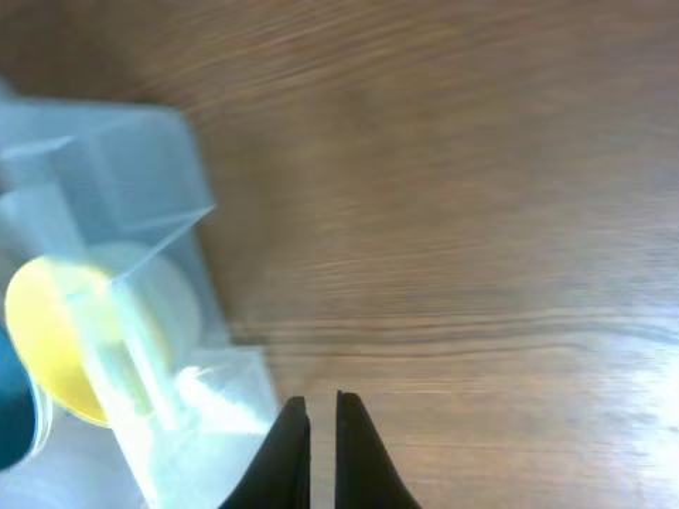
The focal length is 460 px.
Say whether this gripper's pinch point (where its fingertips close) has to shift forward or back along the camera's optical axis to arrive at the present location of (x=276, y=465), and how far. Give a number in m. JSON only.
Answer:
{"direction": "back", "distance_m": 0.026}

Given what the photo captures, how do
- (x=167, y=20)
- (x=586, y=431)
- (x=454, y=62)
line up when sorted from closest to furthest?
1. (x=454, y=62)
2. (x=167, y=20)
3. (x=586, y=431)

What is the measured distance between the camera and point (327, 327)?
302mm

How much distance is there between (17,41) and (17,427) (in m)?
0.300

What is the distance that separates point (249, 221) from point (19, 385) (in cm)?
26.9

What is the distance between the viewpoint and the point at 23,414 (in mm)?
369

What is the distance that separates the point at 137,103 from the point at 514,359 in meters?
0.277

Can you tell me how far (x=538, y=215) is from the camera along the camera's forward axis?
243 millimetres

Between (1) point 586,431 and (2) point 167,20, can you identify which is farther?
(1) point 586,431

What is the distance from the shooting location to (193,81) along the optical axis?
0.266 metres

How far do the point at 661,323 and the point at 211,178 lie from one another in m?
0.263

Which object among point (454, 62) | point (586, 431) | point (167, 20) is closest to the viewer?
point (454, 62)

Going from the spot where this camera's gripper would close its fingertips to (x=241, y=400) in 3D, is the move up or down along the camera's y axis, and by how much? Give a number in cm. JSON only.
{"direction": "down", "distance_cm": 6.5}

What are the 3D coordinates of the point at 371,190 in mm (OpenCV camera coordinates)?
(18, -36, 261)

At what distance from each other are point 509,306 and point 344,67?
0.160 meters

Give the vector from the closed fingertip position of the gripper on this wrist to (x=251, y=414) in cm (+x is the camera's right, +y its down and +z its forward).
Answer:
(-5.5, 7.7, 22.0)

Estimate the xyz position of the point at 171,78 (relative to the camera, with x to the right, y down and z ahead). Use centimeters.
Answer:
(-10.1, -10.6, 26.9)

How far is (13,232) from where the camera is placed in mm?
345

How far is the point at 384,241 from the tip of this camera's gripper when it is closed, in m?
0.183

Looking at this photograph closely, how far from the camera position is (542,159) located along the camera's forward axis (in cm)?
23.3

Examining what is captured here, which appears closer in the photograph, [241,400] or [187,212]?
[187,212]

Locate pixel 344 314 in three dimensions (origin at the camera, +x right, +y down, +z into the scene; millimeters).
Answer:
(3, 38, 295)

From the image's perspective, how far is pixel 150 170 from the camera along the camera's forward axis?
0.892 feet

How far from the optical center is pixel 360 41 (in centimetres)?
23.5

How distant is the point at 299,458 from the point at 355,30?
0.717ft

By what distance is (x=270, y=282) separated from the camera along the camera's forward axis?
0.987ft

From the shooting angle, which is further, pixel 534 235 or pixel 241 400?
pixel 241 400
